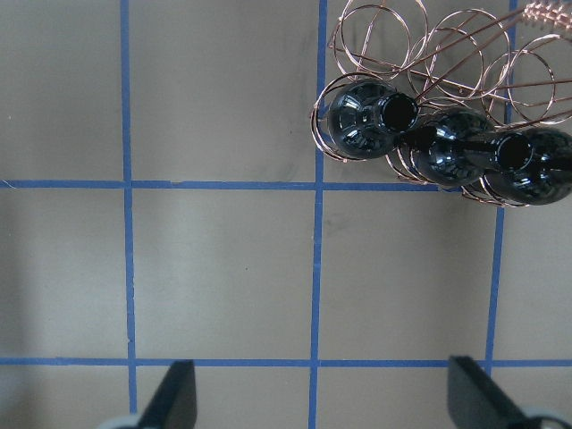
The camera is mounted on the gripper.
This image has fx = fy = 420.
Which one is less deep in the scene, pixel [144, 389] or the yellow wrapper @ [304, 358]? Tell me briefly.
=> I can't see the yellow wrapper here.
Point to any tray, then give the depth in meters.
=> I'd need a view that shows the tray, and this one doesn't.
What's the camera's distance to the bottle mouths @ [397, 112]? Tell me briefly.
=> In this image, the depth of the bottle mouths @ [397, 112] is roughly 0.278 m.
